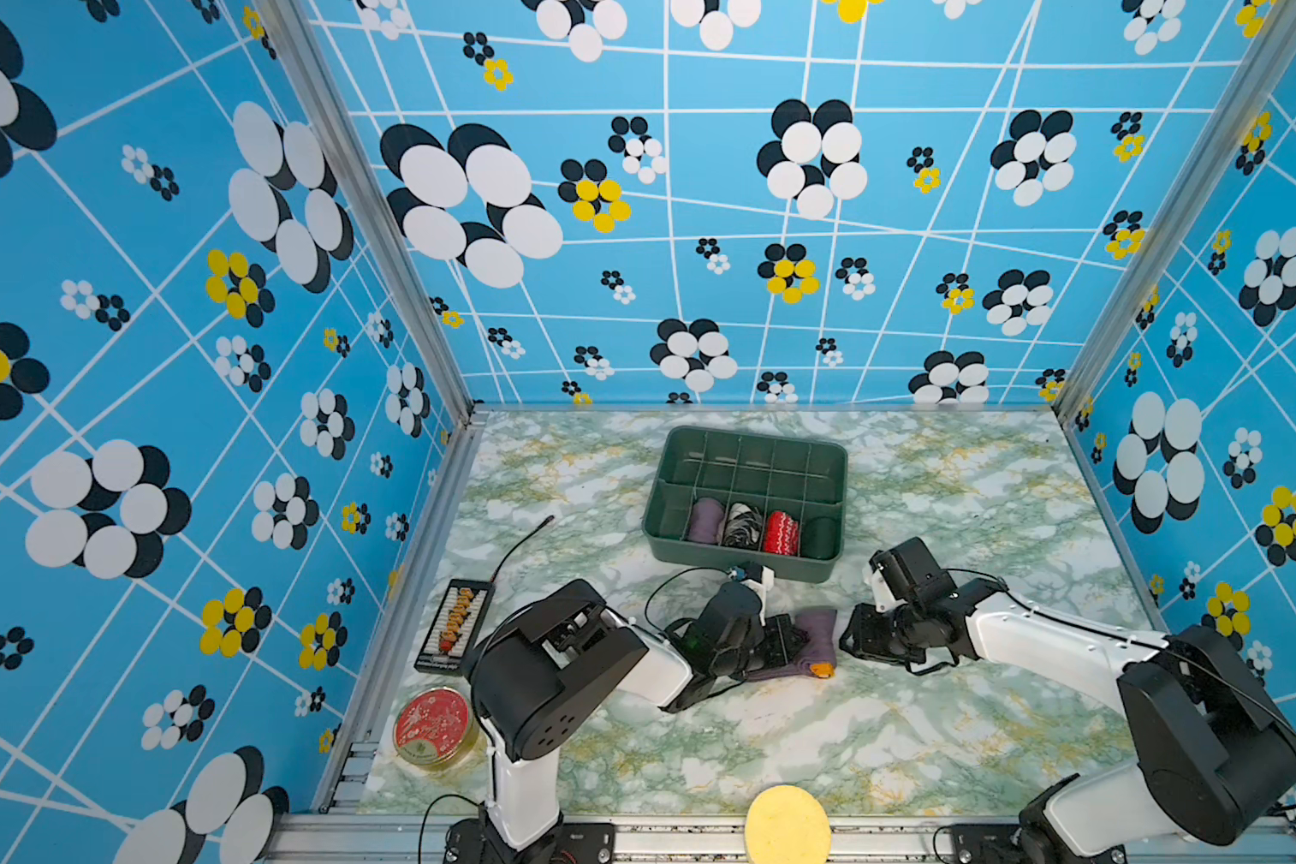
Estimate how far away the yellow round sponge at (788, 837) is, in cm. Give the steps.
Edges: (745, 837), (831, 837)
Actual size ≈ 10.1 cm
Apparent size = 831 - 745 = 86 px
Focal length ≈ 630 px
Depth = focal length * actual size / apparent size = 630 * 10.1 / 86 = 74.0 cm
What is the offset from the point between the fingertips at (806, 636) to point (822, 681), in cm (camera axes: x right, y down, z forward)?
1.8, 5.5, -2.8
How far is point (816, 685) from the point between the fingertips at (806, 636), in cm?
6.8
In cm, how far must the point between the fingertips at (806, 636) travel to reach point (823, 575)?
11.0
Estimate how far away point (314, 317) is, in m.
0.840
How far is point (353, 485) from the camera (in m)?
0.914
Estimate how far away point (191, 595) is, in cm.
64.0
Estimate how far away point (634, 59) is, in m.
0.808
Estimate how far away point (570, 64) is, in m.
0.813
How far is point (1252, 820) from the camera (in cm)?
43.0
